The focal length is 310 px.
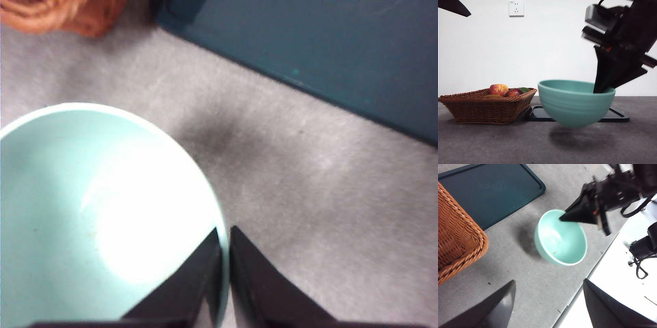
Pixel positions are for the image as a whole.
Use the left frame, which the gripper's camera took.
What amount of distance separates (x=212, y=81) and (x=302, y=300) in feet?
0.571

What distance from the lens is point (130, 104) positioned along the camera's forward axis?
22.8 cm

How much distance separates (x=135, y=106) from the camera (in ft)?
0.745

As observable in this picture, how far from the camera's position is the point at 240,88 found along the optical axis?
214 mm

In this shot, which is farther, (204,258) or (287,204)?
(287,204)

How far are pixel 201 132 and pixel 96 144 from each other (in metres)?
0.083

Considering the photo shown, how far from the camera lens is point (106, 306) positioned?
5.93 inches

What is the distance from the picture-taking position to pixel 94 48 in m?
0.245

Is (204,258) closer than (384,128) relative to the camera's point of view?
Yes

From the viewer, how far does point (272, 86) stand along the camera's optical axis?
0.688ft

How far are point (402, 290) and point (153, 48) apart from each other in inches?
8.99

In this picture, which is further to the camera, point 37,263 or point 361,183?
point 361,183

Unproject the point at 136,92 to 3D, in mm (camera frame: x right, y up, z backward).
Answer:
(-65, 53, -230)

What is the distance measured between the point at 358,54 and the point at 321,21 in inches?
1.34

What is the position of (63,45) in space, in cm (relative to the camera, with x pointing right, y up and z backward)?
(-13.1, 9.5, -25.1)

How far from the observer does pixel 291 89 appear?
0.207m

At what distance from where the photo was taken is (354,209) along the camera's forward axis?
0.185 m

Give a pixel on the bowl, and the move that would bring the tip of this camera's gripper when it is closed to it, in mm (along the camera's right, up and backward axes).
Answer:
(83, 226), offset (-75, -4, -39)
